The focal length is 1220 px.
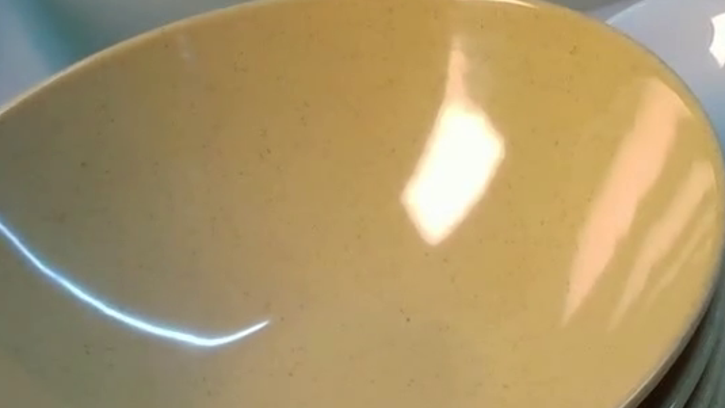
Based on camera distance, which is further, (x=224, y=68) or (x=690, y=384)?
(x=224, y=68)

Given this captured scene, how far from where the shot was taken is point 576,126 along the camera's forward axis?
35.7 centimetres

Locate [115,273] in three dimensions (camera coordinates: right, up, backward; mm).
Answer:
(-73, -20, -378)

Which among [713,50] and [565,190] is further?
[713,50]

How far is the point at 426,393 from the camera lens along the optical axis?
13.96 inches

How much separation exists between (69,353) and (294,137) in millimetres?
97

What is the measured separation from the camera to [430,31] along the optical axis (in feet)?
1.278

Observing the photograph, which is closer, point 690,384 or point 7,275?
point 690,384

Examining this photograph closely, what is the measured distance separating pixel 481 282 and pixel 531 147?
4.4 centimetres

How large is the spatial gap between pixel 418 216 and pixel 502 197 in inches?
1.18

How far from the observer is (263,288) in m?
0.392

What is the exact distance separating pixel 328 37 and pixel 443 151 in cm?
5.3

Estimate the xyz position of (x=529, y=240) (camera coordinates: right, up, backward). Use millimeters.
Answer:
(50, -11, -367)

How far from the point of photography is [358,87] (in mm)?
398

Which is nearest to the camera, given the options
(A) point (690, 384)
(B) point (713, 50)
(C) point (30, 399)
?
(A) point (690, 384)

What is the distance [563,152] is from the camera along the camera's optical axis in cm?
36.1

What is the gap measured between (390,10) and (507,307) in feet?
0.340

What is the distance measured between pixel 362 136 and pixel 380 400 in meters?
0.089

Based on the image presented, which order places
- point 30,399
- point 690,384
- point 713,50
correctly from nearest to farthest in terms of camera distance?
point 690,384 → point 30,399 → point 713,50

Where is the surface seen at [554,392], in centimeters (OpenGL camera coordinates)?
(5.1, -5.0, -32.3)

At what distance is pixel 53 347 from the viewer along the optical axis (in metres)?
0.352

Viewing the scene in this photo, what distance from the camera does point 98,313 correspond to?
36.8cm

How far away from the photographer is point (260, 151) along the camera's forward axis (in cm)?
39.9
